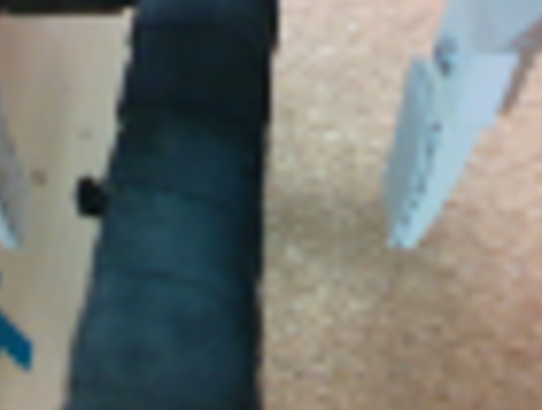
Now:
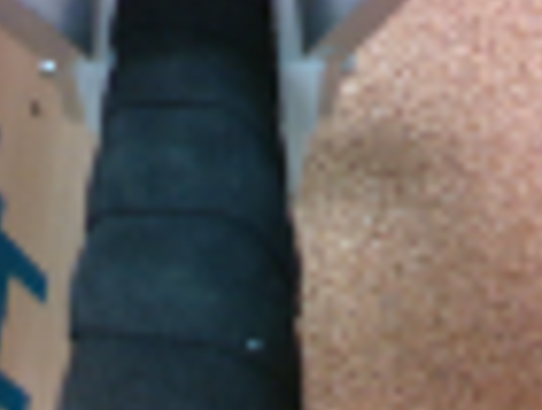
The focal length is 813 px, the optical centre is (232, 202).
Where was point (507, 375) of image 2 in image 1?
out of view
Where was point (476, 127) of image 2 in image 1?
[496, 201]
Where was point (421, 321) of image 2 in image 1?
[427, 391]
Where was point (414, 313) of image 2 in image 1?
[420, 382]
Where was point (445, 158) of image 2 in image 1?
[463, 229]
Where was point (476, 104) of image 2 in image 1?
[498, 177]
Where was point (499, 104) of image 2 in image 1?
[521, 180]
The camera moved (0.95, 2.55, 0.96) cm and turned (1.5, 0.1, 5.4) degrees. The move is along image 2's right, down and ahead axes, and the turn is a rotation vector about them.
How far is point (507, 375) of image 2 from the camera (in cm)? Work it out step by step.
In image 1: out of view, so can't triangulate
Depth: about 24.0 cm
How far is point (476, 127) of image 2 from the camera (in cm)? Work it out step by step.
In image 1: (496, 201)
Lens distortion: small
Without the rotation = (496, 201) rotated by (-1.5, -0.1, -5.4) degrees = (494, 197)
Disparity in y = 197 - 127 = 70 px
Pixels from centre = 197 - 202 = -5 px
Depth = (focal length * move down - pixels from centre * move ahead) / disparity = (813 * 2.55 - (-5) * 0.96) / 70 = (2073.15 - (-4.8)) / 70 = 2077.95 / 70 = 29.7 cm
